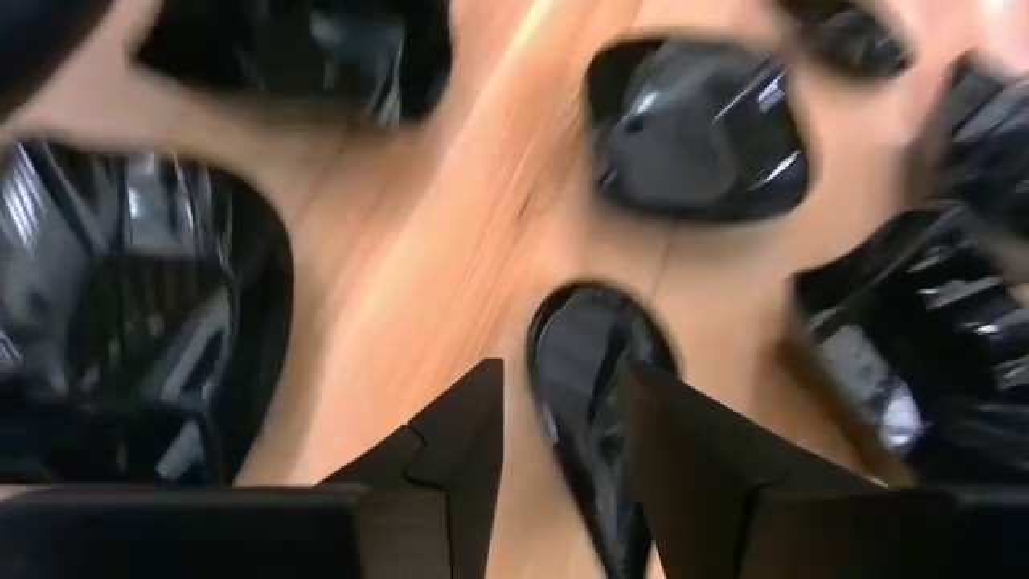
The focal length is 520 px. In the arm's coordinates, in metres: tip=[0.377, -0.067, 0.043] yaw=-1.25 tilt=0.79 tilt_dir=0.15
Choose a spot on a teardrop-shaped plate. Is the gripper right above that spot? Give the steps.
Teardrop-shaped plate: at (589, 348)
Going straight down, the gripper lands at: (522, 430)
Offset right in the image: about 0.016 m
Offset up in the image: about 0.021 m
Image right, in the arm's axes = (cos(yaw), sin(yaw)) = (cos(-1.25), sin(-1.25)) = (0.315, -0.949)
Image up, in the arm's axes = (-sin(yaw), cos(yaw)) = (0.949, 0.315)
Move = offset right * image right + offset up * image up = 0.016 * (0.315, -0.949) + 0.021 * (0.949, 0.315) = (0.025, -0.009) m
New position = tip + move = (0.377, -0.067) + (0.025, -0.009) = (0.402, -0.076) m
Distance to move = sqrt(0.025^2 + (-0.009)^2) = 0.027 m
Lined up (within 0.02 m)? 0.027 >= 0.02, so no
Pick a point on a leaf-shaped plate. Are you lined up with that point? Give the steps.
Leaf-shaped plate: at (700, 131)
Going straight down, the gripper lands at: (522, 430)
Offset right in the image: about 0.060 m
Offset up in the image: about 0.102 m
Image right, in the arm's axes = (cos(yaw), sin(yaw)) = (cos(-1.25), sin(-1.25)) = (0.315, -0.949)
Image up, in the arm's axes = (-sin(yaw), cos(yaw)) = (0.949, 0.315)
Move = offset right * image right + offset up * image up = 0.060 * (0.315, -0.949) + 0.102 * (0.949, 0.315) = (0.116, -0.025) m
New position = tip + move = (0.377, -0.067) + (0.116, -0.025) = (0.493, -0.092) m
Distance to move = sqrt(0.116^2 + (-0.025)^2) = 0.119 m
Lined up (within 0.02 m)? 0.119 >= 0.02, so no
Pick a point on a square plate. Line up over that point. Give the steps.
Square plate: at (129, 306)
Going straight down, the gripper lands at: (522, 430)
Offset right in the image: about -0.102 m
Offset up in the image: about 0.020 m
Image right, in the arm's axes = (cos(yaw), sin(yaw)) = (cos(-1.25), sin(-1.25)) = (0.315, -0.949)
Image up, in the arm's axes = (-sin(yaw), cos(yaw)) = (0.949, 0.315)
Move = offset right * image right + offset up * image up = -0.102 * (0.315, -0.949) + 0.020 * (0.949, 0.315) = (-0.013, 0.103) m
New position = tip + move = (0.377, -0.067) + (-0.013, 0.103) = (0.364, 0.036) m
Distance to move = sqrt((-0.013)^2 + 0.103^2) = 0.104 m
Lined up before moving (within 0.02 m)? 0.104 >= 0.02, so no
